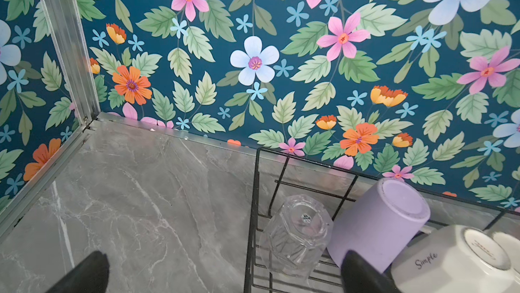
The white mug is on the left or the right of the end effector?

Right

What is the up/down distance the TCP must travel in the tool frame to align with the white mug? In inches, please.

Down 6.9 inches

Would a move to the left bring the gripper in line with the lilac tumbler?

No

How far is the lilac tumbler beyond where the jaws currently end, along the gripper axis? In inches, please.

Approximately 5.9 inches

